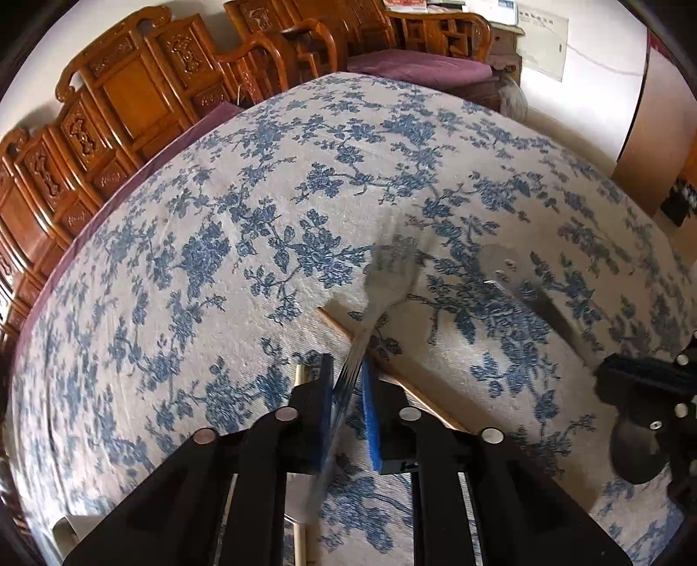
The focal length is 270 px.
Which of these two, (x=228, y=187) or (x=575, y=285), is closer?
(x=575, y=285)

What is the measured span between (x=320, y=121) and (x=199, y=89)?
0.835 metres

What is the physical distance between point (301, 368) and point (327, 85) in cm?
43.7

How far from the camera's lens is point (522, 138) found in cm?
20.3

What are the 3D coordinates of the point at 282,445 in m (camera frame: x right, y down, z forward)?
(-0.019, 0.043, 0.066)

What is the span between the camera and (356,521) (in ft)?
0.309

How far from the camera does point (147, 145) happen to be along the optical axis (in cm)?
65.6

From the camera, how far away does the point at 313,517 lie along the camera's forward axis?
9.8cm

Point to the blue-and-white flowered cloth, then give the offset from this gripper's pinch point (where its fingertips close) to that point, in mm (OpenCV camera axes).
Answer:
[218,218], offset (-115, -104, 80)

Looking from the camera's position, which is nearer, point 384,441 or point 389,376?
point 384,441

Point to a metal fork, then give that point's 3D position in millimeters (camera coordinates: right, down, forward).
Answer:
[388, 270], at (23, -15, 155)

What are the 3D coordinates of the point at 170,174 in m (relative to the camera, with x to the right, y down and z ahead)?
(-0.254, -0.174, 0.294)

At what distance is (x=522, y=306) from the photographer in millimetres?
129

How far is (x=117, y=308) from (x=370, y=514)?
270 millimetres

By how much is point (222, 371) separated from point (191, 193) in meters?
0.216

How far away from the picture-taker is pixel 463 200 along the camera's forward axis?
0.561ft

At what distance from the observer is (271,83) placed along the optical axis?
0.475 m

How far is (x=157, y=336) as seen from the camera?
164mm

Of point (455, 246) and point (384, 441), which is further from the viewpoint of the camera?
point (455, 246)
